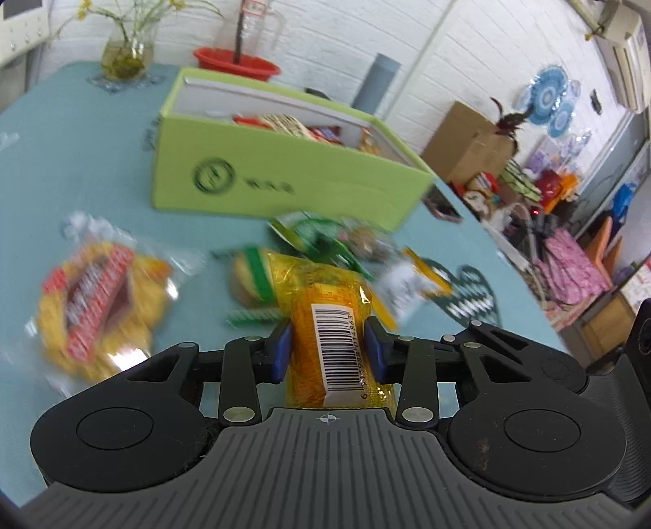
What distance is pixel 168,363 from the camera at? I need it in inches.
roughly 3.3 inches
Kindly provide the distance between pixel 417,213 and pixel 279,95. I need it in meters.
roughly 0.268 meters
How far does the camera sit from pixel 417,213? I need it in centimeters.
roughly 45.7 centimeters
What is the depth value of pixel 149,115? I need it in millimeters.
roughly 339 millimeters
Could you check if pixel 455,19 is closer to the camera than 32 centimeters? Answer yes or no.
no
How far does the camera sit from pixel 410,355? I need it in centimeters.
roughly 9.0 centimeters
